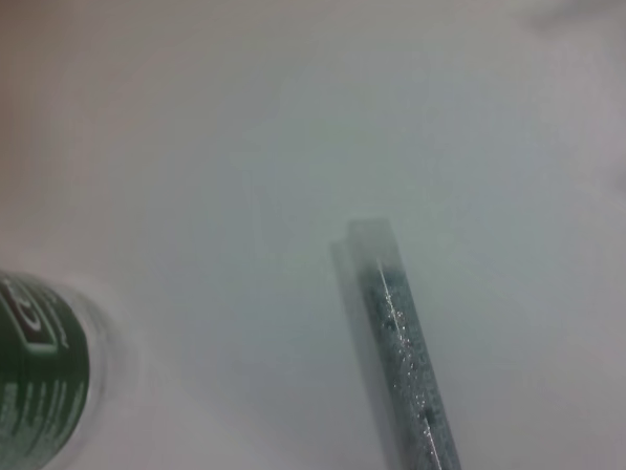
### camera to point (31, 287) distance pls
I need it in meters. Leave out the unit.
0.164

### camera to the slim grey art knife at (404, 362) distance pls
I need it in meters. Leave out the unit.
0.197

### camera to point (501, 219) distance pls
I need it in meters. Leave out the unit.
0.205

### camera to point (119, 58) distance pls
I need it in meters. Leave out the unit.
0.221

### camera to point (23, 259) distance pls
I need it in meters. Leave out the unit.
0.208

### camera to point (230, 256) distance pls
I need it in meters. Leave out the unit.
0.206

